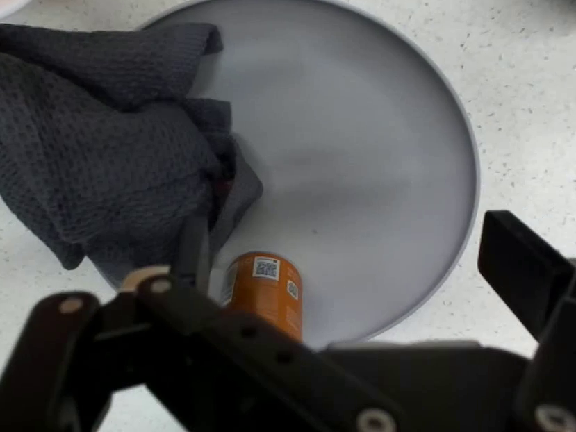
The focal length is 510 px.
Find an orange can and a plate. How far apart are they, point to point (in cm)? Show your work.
Orange can: at (261, 281), depth ≈ 33.1 cm
Plate: at (351, 125), depth ≈ 31.4 cm
Offset across the image ≈ 11.4 cm
Depth offset = 33.1 − 31.4 = 1.7 cm
Straight-line distance = √(offset across the image² + depth offset²) = √(11.4² + 1.7²) = 11.5 cm
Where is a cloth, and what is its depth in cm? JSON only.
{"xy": [107, 155], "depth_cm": 24.6}
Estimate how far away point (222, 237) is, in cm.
29.7
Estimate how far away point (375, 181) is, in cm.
32.9
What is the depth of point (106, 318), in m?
0.109
